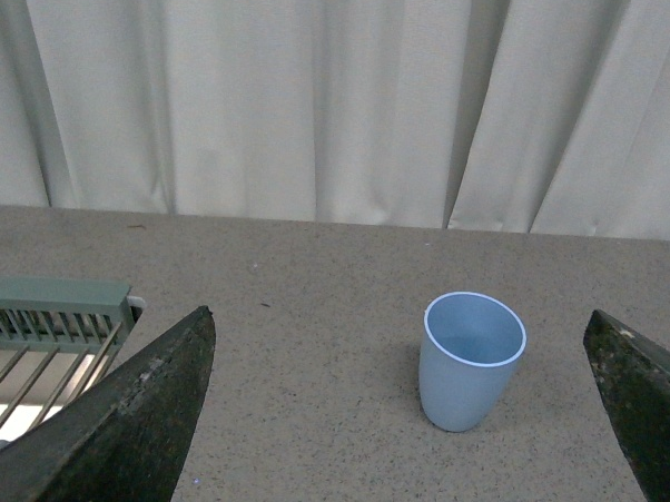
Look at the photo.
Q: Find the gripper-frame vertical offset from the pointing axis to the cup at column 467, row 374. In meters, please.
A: down by 0.174 m
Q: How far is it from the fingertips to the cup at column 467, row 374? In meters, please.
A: about 0.243 m
